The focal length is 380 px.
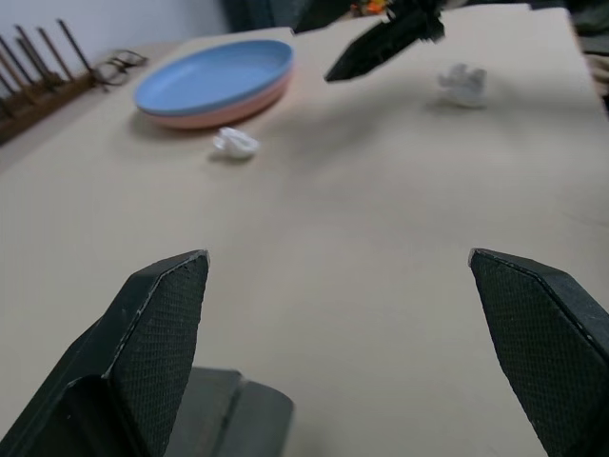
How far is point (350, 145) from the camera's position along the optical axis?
0.32 meters

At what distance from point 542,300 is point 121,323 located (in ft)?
0.26

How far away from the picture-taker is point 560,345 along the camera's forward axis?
0.07m

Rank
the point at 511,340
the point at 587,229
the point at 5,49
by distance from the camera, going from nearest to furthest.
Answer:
1. the point at 511,340
2. the point at 587,229
3. the point at 5,49

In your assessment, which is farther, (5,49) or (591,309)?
(5,49)

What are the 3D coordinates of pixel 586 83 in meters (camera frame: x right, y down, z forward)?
(0.254, -0.134, 0.330)

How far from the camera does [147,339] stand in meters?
0.07

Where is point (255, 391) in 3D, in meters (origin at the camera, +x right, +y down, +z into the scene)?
(-0.020, 0.065, 0.151)

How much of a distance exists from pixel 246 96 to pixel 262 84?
0.02 meters

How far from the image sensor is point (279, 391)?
16.3 centimetres

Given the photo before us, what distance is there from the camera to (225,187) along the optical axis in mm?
310

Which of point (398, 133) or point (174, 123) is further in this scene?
point (174, 123)

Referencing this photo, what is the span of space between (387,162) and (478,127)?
86 mm

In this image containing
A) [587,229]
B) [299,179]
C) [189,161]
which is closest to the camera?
[587,229]

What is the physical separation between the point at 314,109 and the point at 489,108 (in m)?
0.17

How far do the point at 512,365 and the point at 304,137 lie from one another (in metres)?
0.29

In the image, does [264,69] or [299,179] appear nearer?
[299,179]

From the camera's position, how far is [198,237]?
267 millimetres

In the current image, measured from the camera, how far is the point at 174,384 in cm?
7.6

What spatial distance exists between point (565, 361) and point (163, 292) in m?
0.08

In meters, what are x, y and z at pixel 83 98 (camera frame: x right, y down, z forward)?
(-0.336, -0.204, 0.563)

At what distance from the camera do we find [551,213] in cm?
22.1

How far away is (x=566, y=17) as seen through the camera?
454 millimetres
